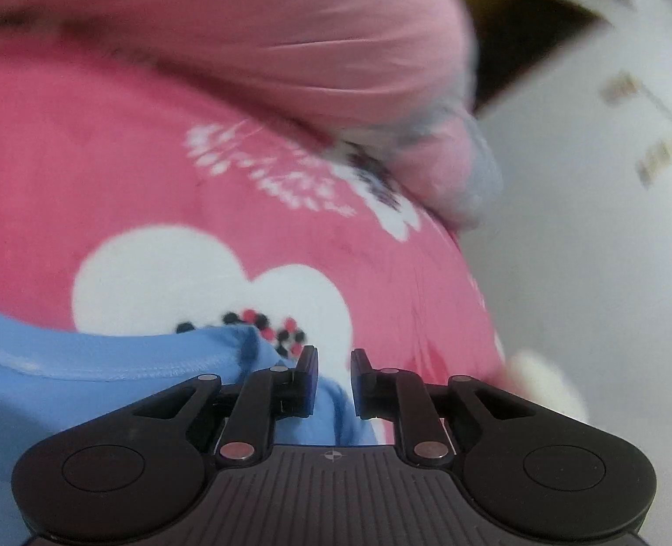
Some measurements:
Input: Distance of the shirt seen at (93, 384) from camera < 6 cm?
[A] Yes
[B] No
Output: B
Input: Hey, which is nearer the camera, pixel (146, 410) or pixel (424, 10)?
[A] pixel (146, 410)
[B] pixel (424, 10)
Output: A
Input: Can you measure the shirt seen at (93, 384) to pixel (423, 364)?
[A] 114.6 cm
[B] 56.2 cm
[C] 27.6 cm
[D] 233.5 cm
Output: C
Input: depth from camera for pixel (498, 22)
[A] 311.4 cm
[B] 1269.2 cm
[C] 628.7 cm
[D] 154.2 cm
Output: D
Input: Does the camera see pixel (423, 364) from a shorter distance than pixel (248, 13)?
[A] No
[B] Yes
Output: A
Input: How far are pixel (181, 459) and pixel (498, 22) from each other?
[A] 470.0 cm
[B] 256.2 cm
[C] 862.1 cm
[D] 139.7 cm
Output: B
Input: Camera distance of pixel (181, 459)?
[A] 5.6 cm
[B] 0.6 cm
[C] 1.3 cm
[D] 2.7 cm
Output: A
